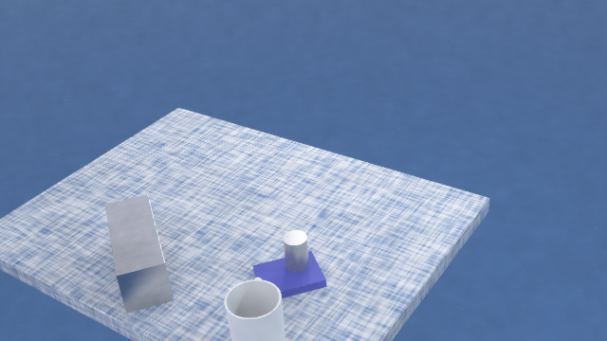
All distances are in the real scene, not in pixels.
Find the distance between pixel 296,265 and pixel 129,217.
26.9 centimetres
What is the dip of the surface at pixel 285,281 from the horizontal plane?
0 deg
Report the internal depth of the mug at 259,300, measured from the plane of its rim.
8.2 centimetres
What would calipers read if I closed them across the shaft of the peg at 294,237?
3.5 centimetres
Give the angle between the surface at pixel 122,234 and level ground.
0 deg
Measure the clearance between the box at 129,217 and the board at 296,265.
12.4 centimetres
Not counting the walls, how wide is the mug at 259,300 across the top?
6.7 centimetres
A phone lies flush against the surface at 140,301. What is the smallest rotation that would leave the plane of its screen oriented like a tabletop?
90 deg
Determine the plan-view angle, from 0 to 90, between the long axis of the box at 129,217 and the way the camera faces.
15 deg
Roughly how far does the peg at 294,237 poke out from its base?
5.1 centimetres
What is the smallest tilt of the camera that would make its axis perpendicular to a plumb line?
33 deg
